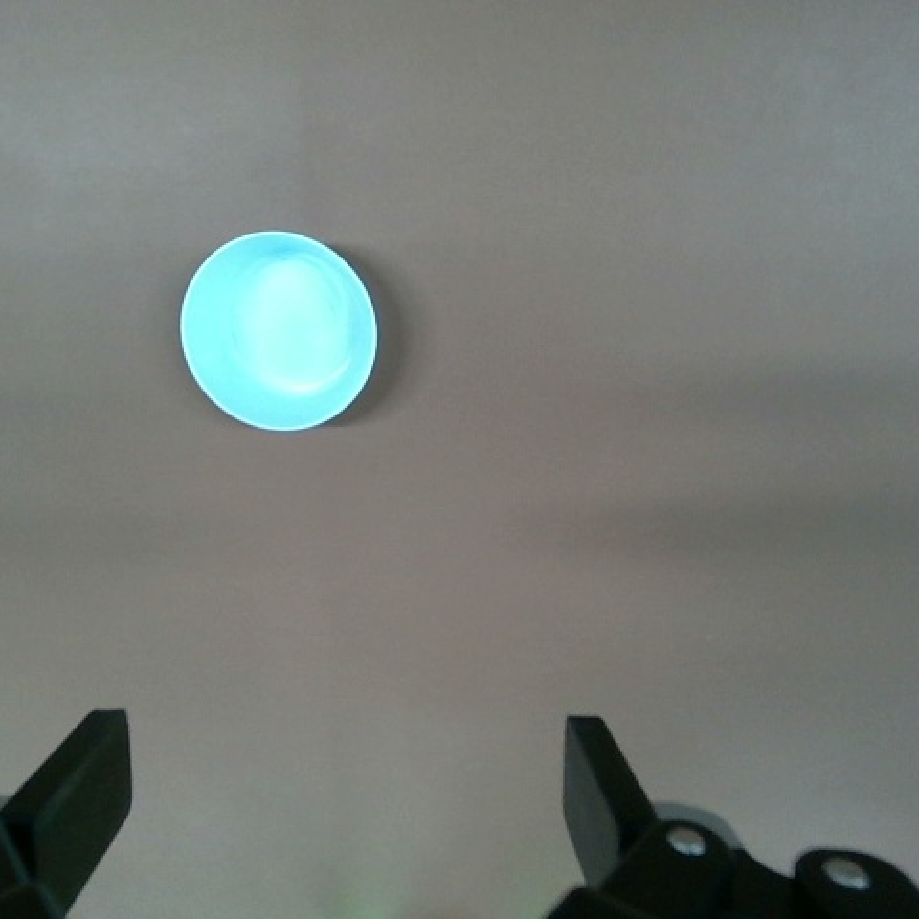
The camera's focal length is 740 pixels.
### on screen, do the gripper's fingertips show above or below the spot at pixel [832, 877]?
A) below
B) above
B

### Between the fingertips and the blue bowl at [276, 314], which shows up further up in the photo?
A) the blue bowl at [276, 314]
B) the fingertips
A

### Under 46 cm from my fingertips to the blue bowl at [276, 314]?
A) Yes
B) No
A

